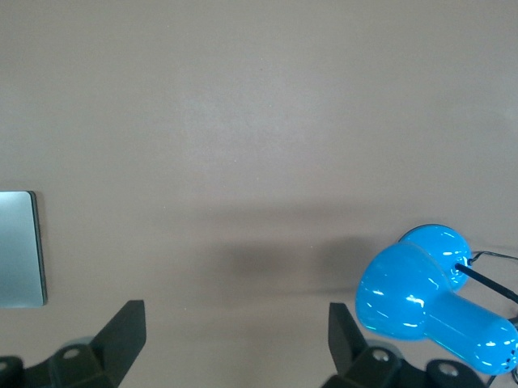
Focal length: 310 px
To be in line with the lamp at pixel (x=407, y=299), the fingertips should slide 0.164 m right.
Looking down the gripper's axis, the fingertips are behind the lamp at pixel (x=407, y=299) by 0.150 m.
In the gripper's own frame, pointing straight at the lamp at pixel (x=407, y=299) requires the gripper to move down.
